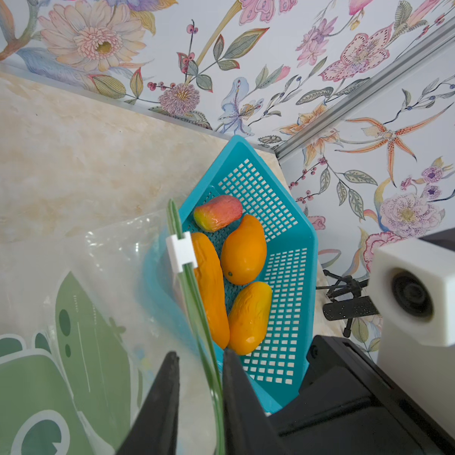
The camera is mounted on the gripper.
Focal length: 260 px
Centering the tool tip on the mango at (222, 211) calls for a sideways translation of 0.04 metres right.
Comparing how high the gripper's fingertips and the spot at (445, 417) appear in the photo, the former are higher.
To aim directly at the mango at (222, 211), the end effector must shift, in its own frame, down.
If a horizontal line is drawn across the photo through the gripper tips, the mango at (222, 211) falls above it.
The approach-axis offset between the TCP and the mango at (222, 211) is 0.35 metres.
